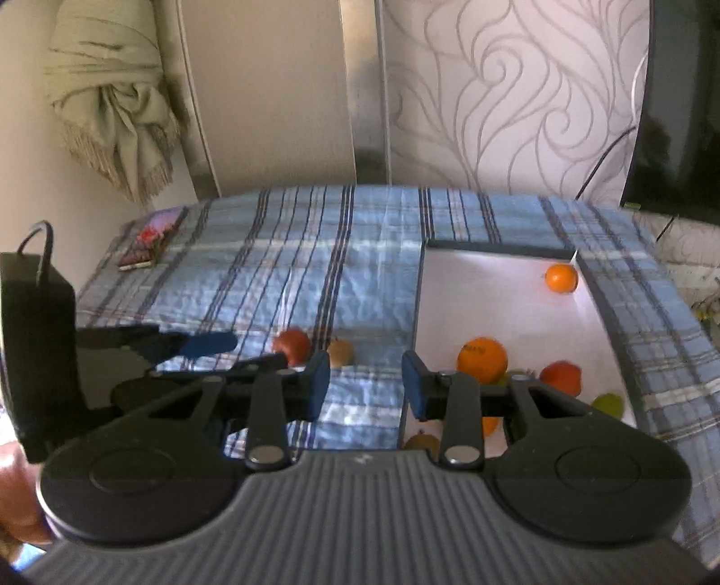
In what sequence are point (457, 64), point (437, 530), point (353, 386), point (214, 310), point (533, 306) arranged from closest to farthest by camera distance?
point (437, 530) → point (353, 386) → point (533, 306) → point (214, 310) → point (457, 64)

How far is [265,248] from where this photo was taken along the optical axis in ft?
1.350

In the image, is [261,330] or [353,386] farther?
[261,330]

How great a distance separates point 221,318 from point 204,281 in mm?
77

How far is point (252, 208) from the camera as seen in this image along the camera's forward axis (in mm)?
468

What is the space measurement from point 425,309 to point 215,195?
19.89 inches

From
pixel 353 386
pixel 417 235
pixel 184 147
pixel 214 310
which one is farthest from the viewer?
pixel 184 147

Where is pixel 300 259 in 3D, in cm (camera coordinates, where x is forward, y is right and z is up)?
(38.7, -7.5, 2.0)

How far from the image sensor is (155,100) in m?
0.430

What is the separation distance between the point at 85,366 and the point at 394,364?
0.225 meters

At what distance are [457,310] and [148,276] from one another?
1.282 feet

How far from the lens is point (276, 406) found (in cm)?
7.3

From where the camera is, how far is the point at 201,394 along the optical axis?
0.075 meters

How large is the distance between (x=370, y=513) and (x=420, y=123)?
58.9 centimetres

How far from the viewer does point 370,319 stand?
30.8 cm

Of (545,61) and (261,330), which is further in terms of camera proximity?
(545,61)

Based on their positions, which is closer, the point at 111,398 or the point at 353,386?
the point at 111,398

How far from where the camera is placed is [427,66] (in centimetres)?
46.7

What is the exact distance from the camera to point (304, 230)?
16.98 inches

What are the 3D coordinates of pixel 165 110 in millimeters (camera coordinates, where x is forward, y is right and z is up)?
(454, -347, 289)

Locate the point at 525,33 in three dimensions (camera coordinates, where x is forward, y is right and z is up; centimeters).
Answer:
(39.5, 26.4, 40.1)

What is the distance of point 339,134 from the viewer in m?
0.517

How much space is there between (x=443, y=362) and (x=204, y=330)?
0.232 m
